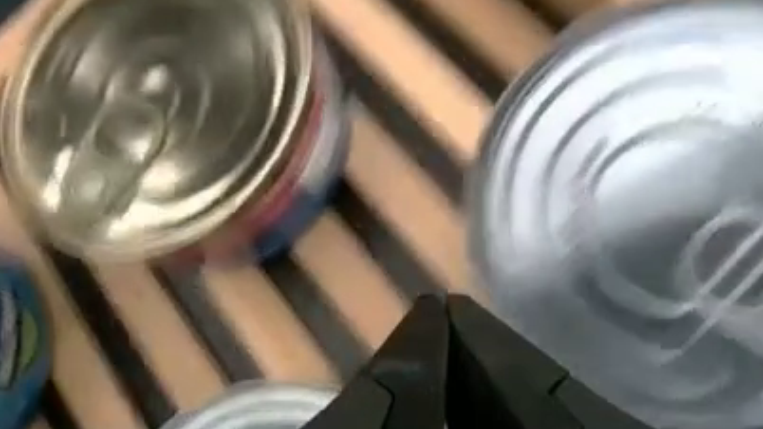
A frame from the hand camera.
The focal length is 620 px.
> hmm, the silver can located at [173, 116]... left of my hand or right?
left
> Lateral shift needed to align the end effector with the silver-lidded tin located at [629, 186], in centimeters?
right 3.8 cm
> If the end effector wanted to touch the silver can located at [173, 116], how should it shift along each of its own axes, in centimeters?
left 6.5 cm / up 2.5 cm / forward 5.4 cm
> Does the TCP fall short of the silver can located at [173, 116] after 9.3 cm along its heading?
no
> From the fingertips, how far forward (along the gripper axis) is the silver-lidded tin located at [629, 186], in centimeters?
2.2 cm
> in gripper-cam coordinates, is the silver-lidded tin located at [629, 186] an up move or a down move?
up
